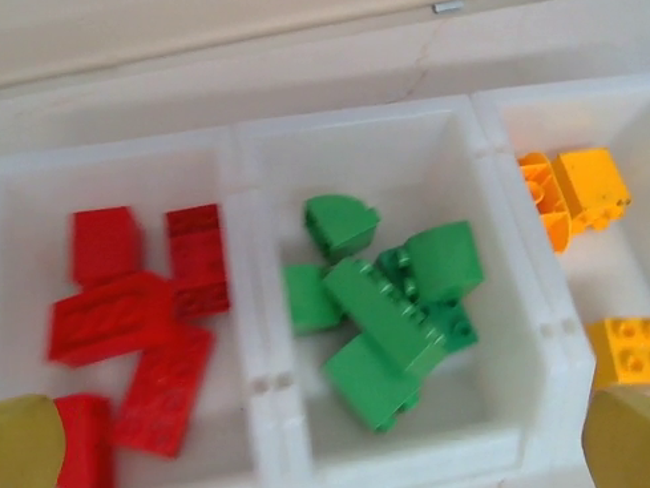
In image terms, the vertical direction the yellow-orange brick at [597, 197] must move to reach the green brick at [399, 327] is down.
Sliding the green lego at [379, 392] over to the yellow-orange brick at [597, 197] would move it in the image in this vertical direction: up.
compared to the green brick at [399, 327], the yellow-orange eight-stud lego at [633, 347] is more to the right in this shot.
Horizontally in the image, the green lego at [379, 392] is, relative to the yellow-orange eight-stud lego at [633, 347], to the left.
